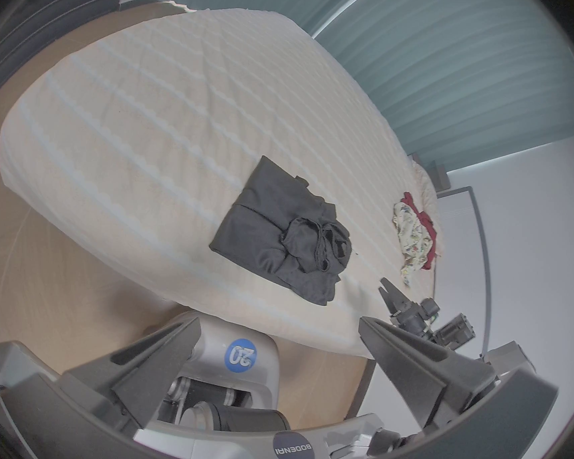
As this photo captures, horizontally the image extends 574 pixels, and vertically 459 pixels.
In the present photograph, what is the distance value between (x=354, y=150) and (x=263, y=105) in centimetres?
38.5

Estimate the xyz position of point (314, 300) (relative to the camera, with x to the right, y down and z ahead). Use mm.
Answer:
(51, 131, 307)

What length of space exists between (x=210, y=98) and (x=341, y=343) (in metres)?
0.65

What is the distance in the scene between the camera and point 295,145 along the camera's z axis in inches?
15.96

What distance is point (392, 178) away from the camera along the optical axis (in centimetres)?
81.8

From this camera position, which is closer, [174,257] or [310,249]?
[174,257]

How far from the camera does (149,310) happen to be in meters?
0.44

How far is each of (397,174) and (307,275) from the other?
943 mm

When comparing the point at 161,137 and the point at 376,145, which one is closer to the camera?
the point at 161,137

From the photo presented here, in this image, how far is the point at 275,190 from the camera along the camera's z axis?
1.015ft

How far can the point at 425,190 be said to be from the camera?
1170 mm

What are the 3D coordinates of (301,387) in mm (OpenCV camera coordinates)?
(92, 885, 760)

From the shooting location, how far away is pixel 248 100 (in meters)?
0.35

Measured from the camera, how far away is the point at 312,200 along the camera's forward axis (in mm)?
362

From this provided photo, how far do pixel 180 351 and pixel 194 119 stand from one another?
349mm

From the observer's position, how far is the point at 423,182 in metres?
1.21

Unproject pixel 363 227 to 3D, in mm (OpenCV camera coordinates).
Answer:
(240, -6, 524)

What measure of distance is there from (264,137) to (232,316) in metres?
0.36

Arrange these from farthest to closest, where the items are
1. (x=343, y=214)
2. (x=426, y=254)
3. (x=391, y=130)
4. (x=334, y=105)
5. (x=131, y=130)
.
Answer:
(x=391, y=130)
(x=426, y=254)
(x=334, y=105)
(x=343, y=214)
(x=131, y=130)

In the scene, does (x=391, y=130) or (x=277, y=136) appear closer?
(x=277, y=136)

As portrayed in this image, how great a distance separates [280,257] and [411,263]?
2.278 ft

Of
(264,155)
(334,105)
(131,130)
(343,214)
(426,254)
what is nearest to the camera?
(131,130)

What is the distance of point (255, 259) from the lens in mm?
274
